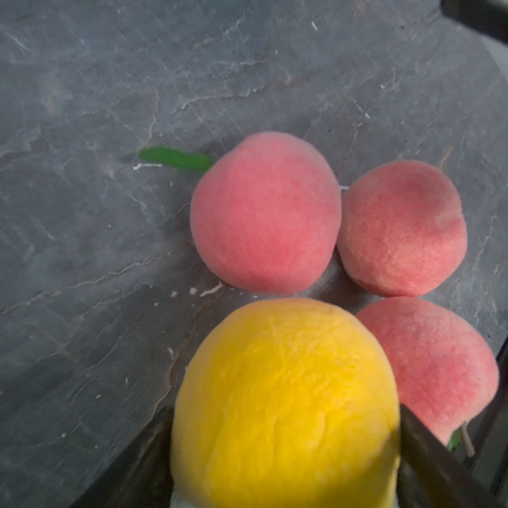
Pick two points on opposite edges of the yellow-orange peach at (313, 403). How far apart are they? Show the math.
Actual span ≈ 6.0 cm
Opposite edges: (175, 403), (398, 403)
Span in pixels = 398 − 175 = 223 px
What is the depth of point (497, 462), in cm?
21.7
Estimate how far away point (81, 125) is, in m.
0.150
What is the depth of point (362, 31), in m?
0.290
